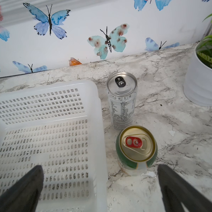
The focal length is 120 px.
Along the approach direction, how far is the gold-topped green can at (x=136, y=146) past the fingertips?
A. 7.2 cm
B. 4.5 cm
A. 7.2 cm
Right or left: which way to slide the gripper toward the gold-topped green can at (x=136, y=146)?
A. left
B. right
B. right
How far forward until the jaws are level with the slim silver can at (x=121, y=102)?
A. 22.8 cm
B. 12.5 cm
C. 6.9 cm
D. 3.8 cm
B. 12.5 cm
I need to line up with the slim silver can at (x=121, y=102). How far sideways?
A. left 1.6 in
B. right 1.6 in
B. right 1.6 in
